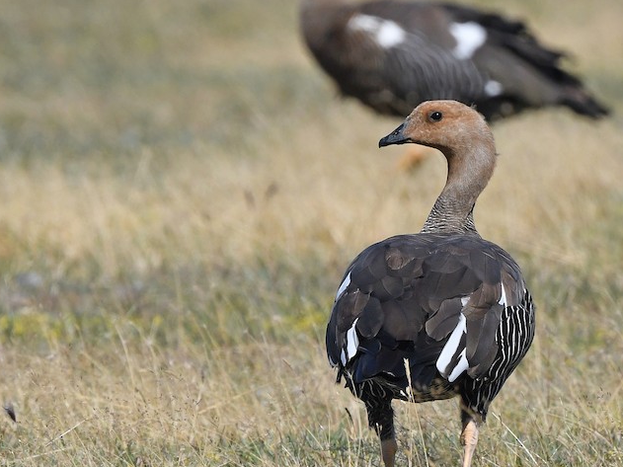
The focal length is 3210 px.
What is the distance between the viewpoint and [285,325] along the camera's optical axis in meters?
17.8

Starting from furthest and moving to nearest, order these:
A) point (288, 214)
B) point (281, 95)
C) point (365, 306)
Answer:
point (281, 95) → point (288, 214) → point (365, 306)

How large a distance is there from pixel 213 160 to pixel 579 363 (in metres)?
11.7

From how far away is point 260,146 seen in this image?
28.9m

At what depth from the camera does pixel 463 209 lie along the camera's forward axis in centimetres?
1394

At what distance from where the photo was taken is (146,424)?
44.3ft

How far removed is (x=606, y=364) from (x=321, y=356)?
59.5 inches

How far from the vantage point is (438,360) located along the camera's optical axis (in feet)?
36.3

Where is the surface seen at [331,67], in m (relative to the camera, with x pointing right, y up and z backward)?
(0.17, 1.45, -27.96)

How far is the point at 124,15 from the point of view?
55872 millimetres

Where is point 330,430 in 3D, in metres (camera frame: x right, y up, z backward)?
(0.08, -0.85, -13.80)

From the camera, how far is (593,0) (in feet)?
180

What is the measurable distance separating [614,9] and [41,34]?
31.3 feet

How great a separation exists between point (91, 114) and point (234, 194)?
45.1ft

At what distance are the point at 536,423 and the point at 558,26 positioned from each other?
39.3 metres

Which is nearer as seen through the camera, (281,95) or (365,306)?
(365,306)

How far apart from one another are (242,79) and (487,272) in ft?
106

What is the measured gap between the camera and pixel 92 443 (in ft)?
43.1

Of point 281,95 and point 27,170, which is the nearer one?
point 27,170

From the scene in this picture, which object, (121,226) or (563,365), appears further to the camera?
(121,226)

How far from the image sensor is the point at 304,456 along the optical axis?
12.9 m

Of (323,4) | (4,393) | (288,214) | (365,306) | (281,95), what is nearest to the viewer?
(365,306)

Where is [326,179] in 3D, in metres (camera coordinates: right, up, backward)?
(0.11, 0.42, -24.58)
